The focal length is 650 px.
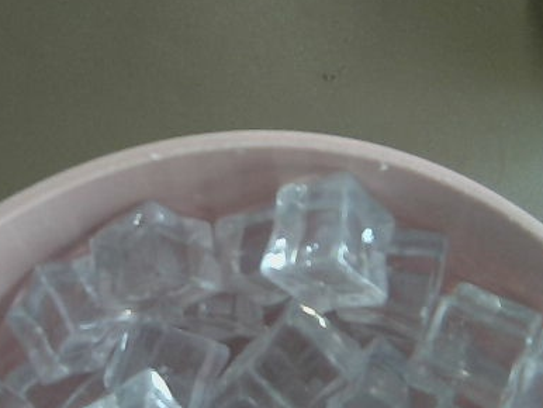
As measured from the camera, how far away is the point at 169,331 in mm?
160

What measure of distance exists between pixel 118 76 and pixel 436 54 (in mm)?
123

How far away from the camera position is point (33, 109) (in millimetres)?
217

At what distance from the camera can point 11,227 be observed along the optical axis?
0.403 ft

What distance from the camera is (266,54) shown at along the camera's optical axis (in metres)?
0.243

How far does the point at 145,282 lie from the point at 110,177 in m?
0.038

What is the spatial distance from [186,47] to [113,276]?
110 mm

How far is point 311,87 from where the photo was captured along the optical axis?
0.245 meters

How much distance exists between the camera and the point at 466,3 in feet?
0.881

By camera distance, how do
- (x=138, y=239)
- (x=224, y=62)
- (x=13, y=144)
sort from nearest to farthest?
(x=138, y=239), (x=13, y=144), (x=224, y=62)

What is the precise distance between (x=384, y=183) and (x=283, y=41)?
11.5 centimetres

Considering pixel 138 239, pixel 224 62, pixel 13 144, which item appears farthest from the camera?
pixel 224 62

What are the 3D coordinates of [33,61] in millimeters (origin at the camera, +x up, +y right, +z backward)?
(50, -83, -220)

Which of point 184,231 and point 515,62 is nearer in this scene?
point 184,231

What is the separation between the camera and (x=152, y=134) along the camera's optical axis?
227mm

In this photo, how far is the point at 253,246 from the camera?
0.505 ft

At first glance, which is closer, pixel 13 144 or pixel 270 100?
pixel 13 144

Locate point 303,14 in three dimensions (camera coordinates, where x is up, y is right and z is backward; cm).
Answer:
(7.1, 1.2, -24.9)

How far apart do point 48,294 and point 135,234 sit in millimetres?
27

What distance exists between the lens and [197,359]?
6.34 inches

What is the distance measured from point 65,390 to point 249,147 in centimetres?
7.7

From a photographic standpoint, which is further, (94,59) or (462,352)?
(94,59)

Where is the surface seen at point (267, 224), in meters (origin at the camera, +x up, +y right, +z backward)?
(-0.005, -0.001, -0.154)
